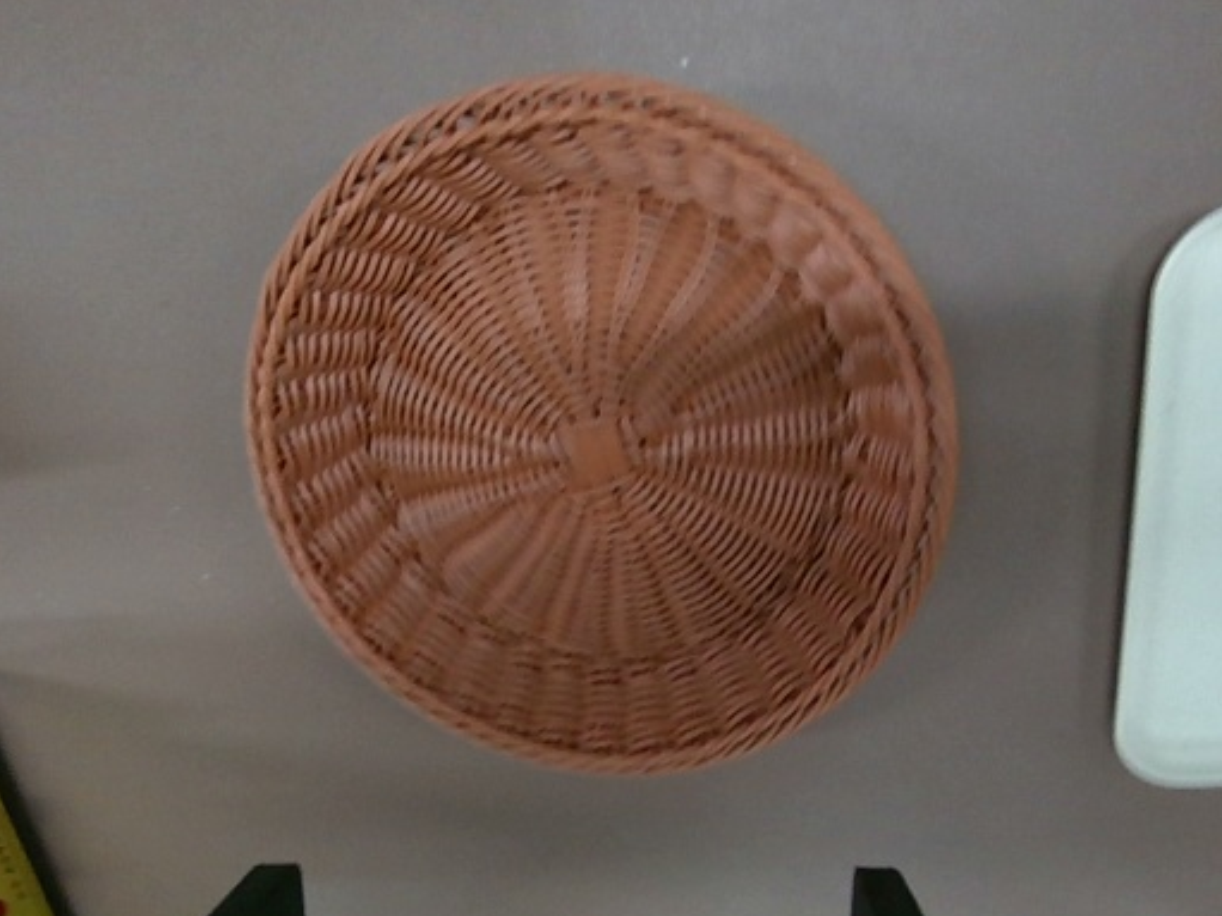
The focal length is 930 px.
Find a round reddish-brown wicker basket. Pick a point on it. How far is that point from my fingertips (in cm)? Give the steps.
Where the fingertips would meet: pixel (585, 878), depth ≈ 16.3 cm
Round reddish-brown wicker basket: pixel (603, 412), depth ≈ 40.7 cm
Ahead = object depth - fingertip depth = 40.7 - 16.3 = 24.4 cm
Right of the fingertips ≈ -1.0 cm
Down from the fingertips ≈ -12.7 cm
Straight-line distance = √(ahead² + right² + down²) = √(24.4² + (-1.0)² + (-12.7)²) = 27.5 cm
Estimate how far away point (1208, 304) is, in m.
0.371
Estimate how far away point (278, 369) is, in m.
0.381
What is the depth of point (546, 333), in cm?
39.7
